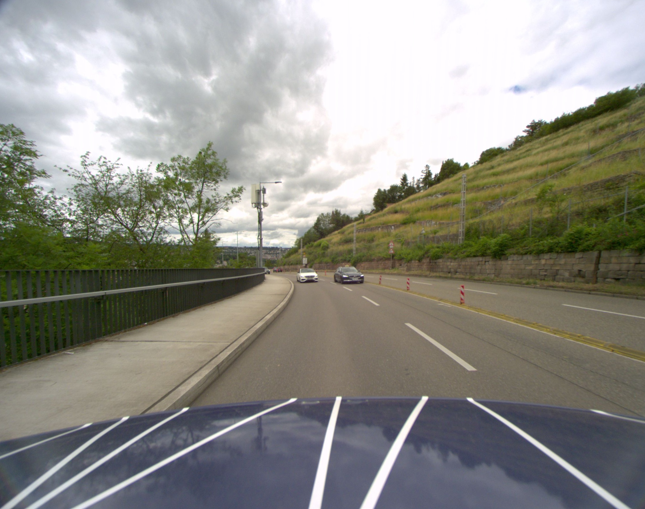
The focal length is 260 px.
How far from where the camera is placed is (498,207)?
29.5m

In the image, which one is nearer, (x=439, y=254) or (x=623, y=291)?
(x=623, y=291)

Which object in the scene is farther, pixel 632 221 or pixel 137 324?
pixel 632 221

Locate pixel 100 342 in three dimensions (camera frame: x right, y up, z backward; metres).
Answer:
(-4.19, -1.69, -5.07)

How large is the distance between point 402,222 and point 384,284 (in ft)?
112

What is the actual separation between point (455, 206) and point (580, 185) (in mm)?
24221

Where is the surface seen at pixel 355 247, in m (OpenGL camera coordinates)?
(6.39, 1.28, -47.31)

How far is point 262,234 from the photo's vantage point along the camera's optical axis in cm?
2635

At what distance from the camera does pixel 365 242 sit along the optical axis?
5337 centimetres

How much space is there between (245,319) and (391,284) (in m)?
13.5

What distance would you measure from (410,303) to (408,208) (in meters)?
49.0

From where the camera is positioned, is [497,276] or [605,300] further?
[497,276]

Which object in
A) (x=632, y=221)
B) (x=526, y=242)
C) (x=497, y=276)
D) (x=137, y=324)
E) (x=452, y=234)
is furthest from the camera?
(x=452, y=234)

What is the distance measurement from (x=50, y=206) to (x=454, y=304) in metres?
12.6

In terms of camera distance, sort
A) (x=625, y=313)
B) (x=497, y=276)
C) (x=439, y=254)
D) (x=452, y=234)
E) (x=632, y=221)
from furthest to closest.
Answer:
(x=452, y=234)
(x=439, y=254)
(x=497, y=276)
(x=632, y=221)
(x=625, y=313)

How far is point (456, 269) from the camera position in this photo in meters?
20.3

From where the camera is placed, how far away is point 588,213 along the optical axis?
12542 millimetres

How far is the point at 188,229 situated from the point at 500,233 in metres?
20.8

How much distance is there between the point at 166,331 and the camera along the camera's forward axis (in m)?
6.10

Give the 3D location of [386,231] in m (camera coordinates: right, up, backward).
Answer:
(13.22, 4.58, -51.54)

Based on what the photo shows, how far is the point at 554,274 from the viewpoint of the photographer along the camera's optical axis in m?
11.9

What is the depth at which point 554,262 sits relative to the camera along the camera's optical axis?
12.0m

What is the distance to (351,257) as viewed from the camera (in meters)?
47.6
